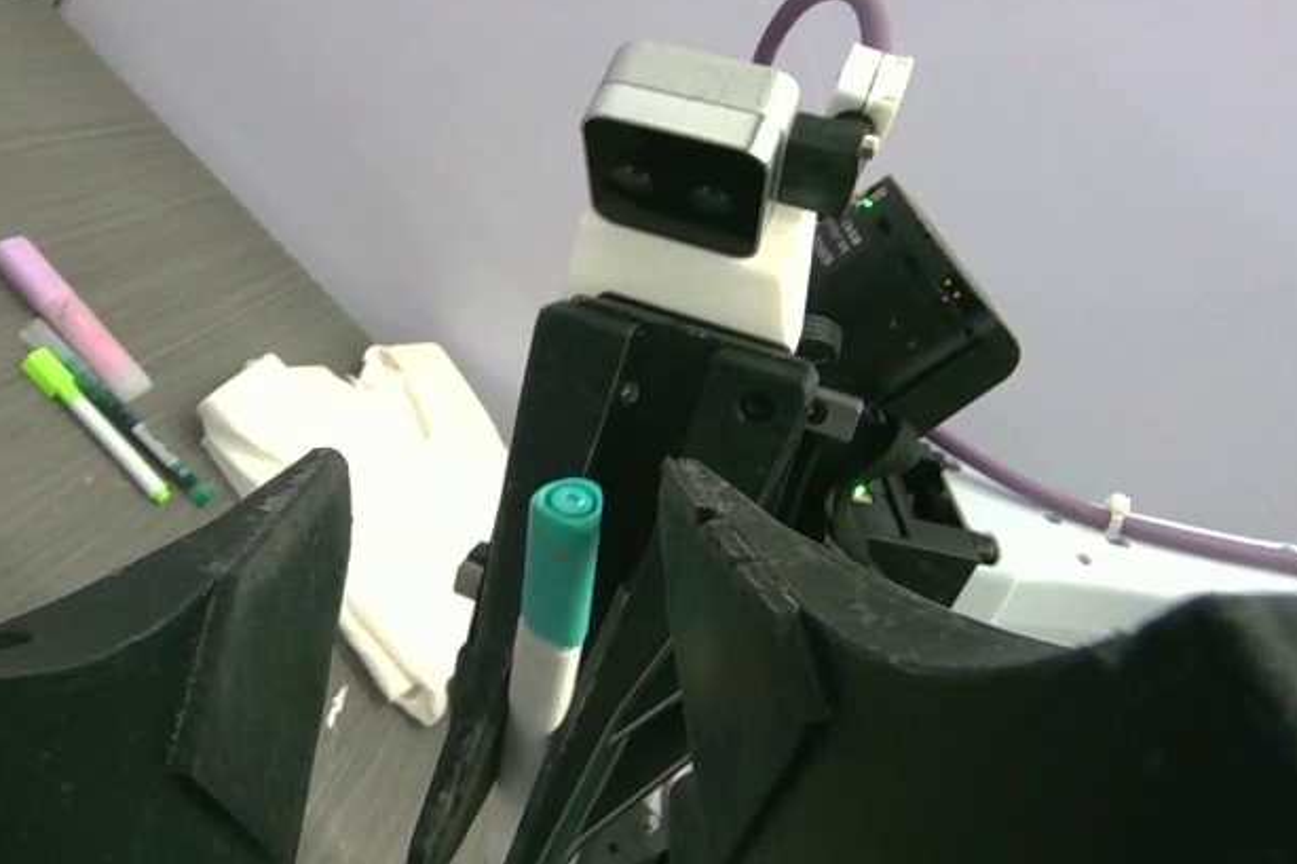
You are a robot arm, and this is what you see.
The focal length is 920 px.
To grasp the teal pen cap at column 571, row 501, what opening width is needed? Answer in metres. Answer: Roughly 0.012 metres.
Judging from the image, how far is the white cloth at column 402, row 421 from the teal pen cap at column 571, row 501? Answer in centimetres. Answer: ~50.6 centimetres
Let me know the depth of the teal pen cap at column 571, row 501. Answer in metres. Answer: About 0.153 metres from the camera.
